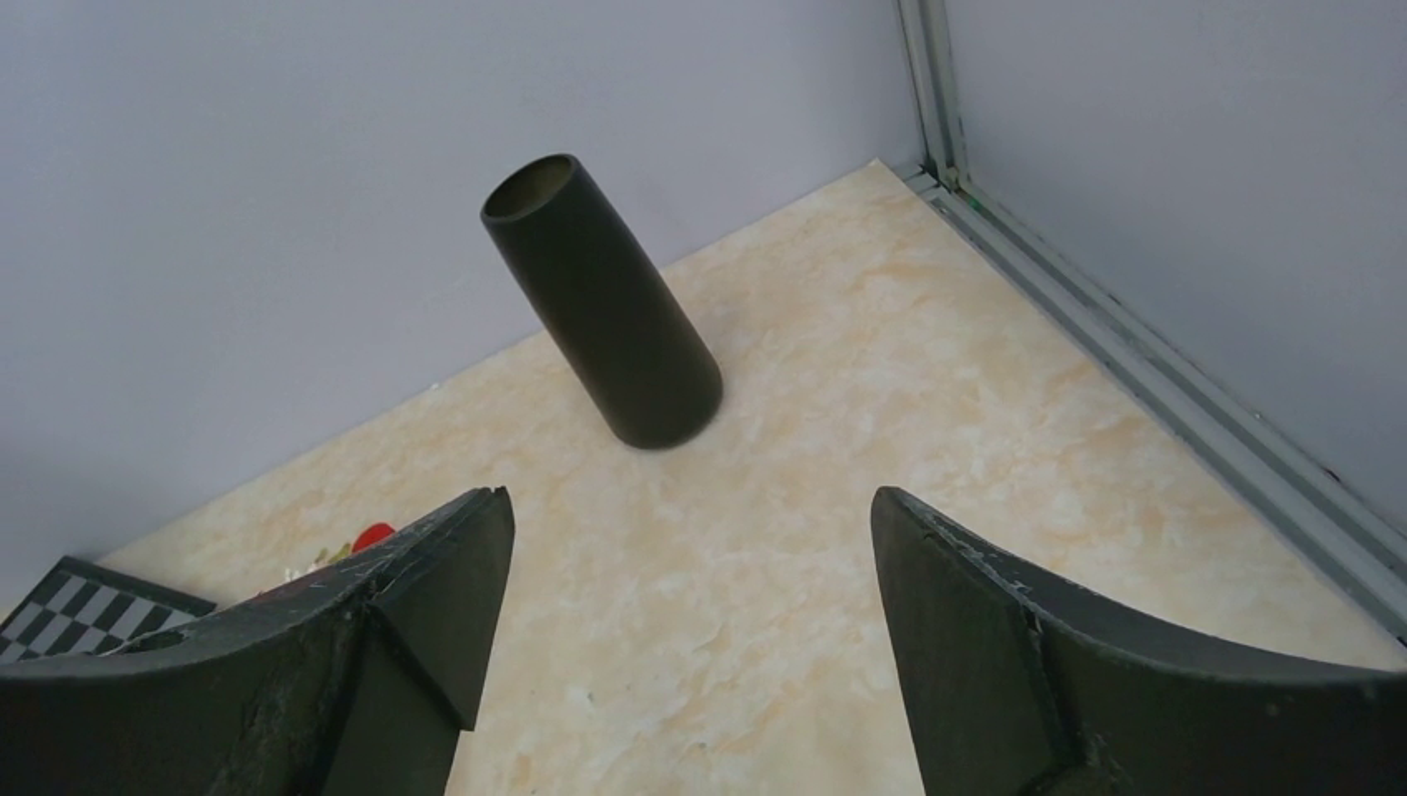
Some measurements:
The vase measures 8 cm across.
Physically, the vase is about 22 cm in length.
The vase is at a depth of 47 cm.
